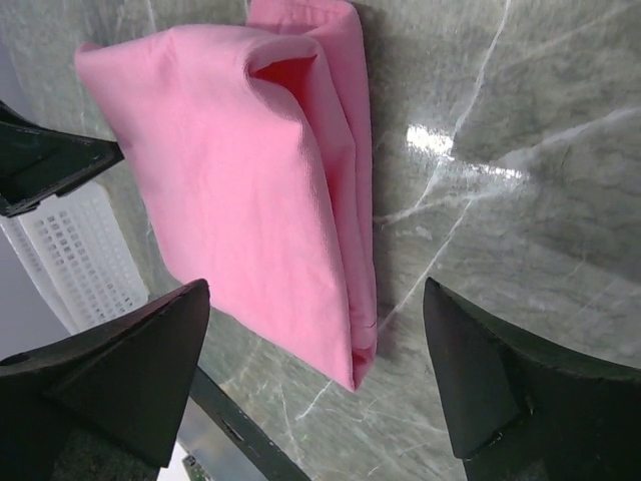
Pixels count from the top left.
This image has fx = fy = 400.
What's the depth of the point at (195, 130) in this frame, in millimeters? The camera sees the point at (195, 130) at a depth of 243 millimeters.
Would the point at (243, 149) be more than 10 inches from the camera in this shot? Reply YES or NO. NO
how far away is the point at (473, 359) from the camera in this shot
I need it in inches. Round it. From the lens, the point at (473, 359) is about 4 inches away.
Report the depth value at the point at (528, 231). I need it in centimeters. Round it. In this image, the depth of the point at (528, 231) is roughly 16 centimeters.
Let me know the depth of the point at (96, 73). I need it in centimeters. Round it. The camera is separated from the point at (96, 73) by 28 centimeters.
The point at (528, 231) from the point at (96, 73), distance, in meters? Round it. Taking depth into account, the point at (528, 231) and the point at (96, 73) are 0.29 meters apart.
